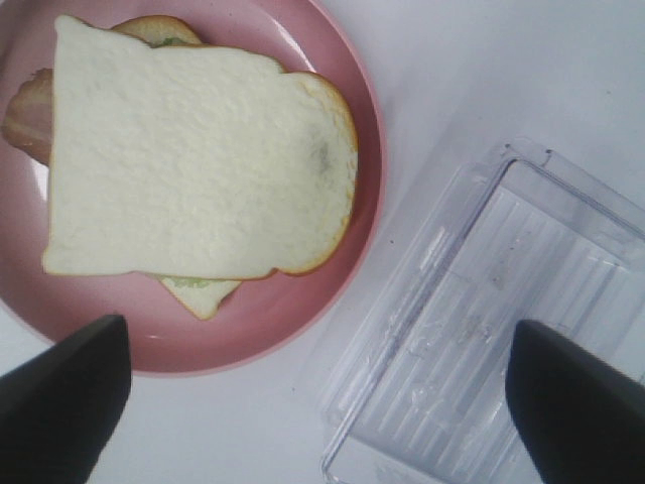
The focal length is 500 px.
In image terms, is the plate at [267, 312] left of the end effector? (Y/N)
Y.
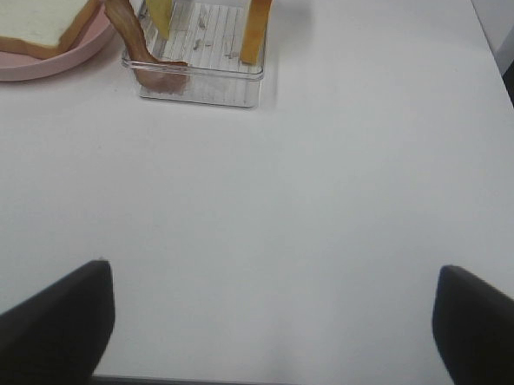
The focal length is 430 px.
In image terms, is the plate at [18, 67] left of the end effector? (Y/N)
Y.
